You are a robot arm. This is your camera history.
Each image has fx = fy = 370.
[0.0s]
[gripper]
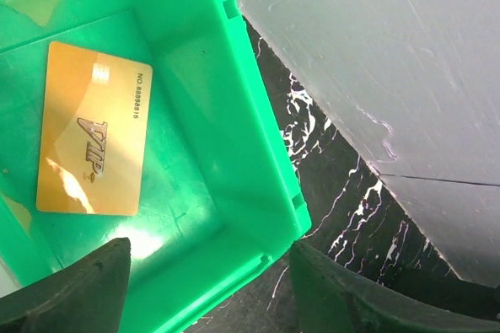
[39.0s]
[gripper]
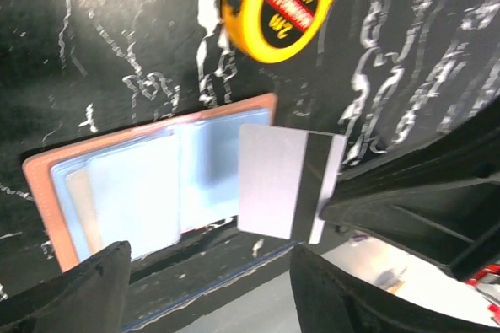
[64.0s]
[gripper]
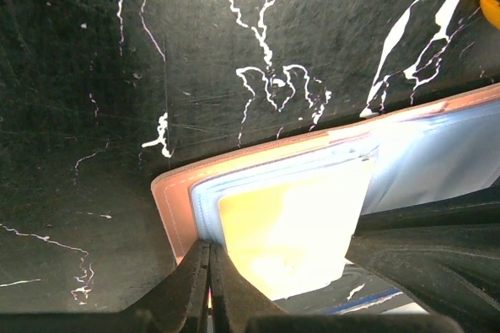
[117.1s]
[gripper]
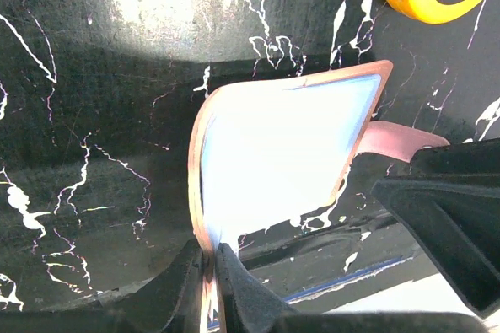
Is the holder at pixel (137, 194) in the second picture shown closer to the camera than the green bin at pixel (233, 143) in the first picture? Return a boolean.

False

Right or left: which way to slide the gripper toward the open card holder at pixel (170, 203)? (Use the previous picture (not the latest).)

left

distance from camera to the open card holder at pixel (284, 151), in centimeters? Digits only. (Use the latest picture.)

19.5

